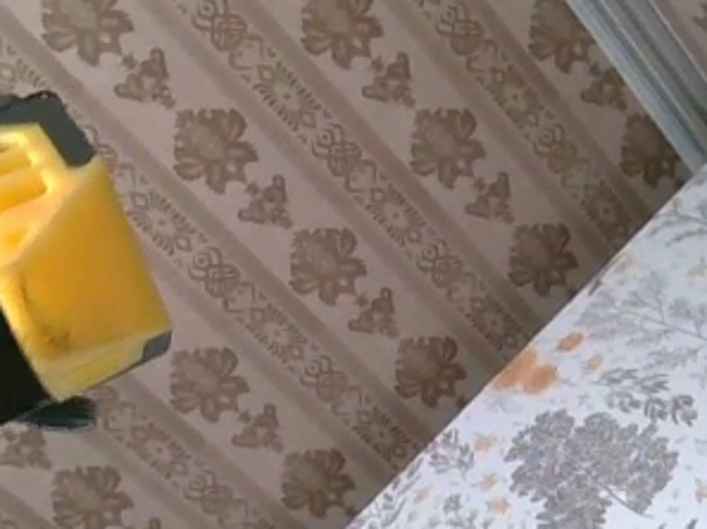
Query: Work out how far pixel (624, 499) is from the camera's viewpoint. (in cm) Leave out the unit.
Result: 56.8
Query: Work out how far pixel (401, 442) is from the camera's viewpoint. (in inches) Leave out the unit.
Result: 32.9
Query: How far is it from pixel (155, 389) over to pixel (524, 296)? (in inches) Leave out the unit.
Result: 13.2
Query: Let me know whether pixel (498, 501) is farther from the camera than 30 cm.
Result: yes
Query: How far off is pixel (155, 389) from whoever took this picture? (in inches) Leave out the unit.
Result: 30.2
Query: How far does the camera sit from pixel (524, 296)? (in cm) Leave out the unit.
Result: 84.2
